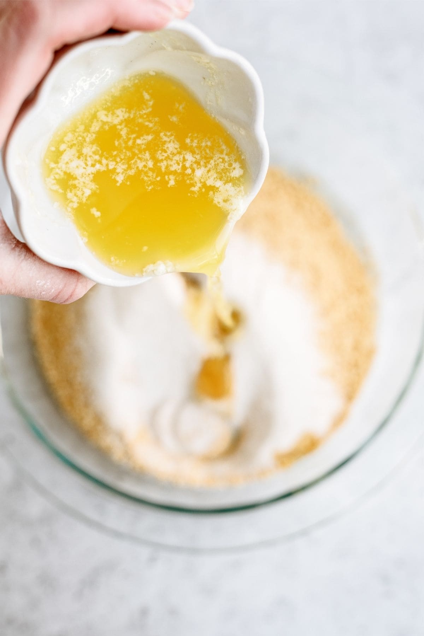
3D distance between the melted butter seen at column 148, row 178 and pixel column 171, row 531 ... 17.7 centimeters
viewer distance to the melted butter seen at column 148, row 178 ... 27.0 centimeters
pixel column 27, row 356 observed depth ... 37.5 centimeters
